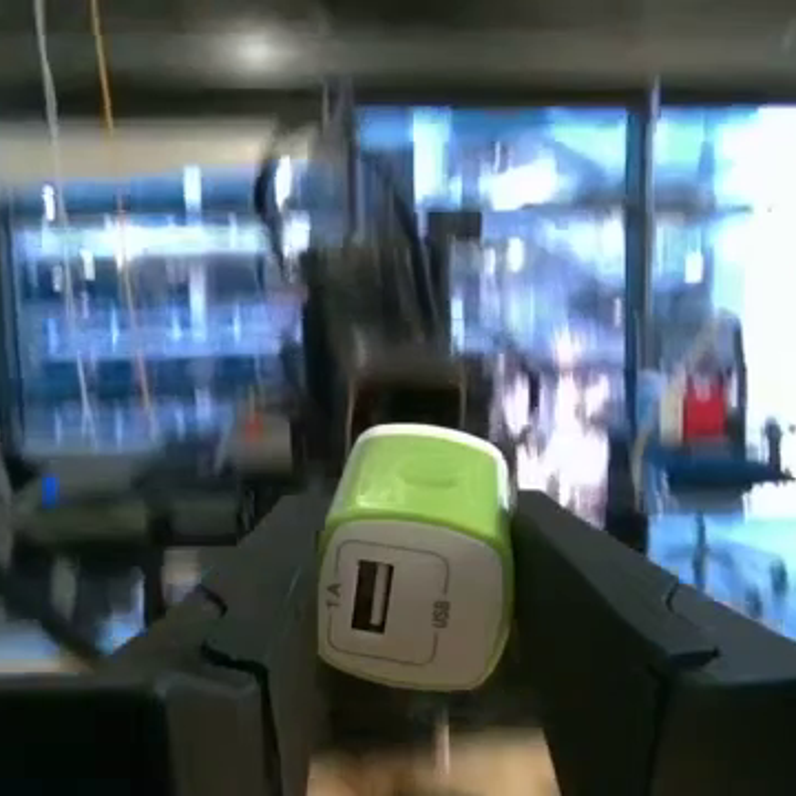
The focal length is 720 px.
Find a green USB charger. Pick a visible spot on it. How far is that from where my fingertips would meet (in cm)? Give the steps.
Where the fingertips would meet: at (426, 520), depth ≈ 10.9 cm
Green USB charger: at (412, 551), depth ≈ 9.1 cm
Ahead = object depth − fingertip depth = 9.1 − 10.9 = -1.8 cm
Right of the fingertips ≈ -0.4 cm
Down from the fingertips ≈ 0.1 cm
Straight-line distance = √(ahead² + right² + down²) = √((-1.8)² + (-0.4)² + 0.1²) = 1.8 cm
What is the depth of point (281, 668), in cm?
7.1
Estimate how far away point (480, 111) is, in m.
3.35
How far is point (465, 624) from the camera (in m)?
0.09
